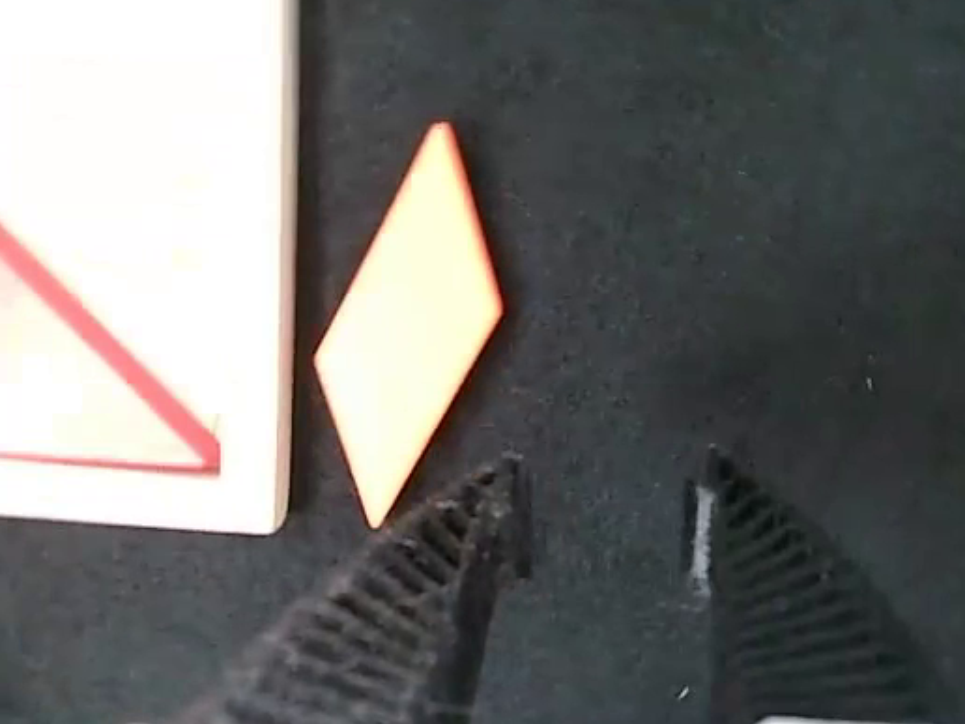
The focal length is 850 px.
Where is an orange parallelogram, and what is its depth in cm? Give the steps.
Pixel: (408, 318)
Edges: (346, 293), (477, 358)
Apparent span = sqrt((477 - 346)^2 + (358 - 293)^2) = 146 px
Actual span: about 2.7 cm
Distance = focal length * actual span / apparent span = 850 * 2.7 / 146 = 15.7 cm
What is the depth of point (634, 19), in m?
0.15
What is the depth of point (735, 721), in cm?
8.2
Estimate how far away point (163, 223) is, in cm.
15.5
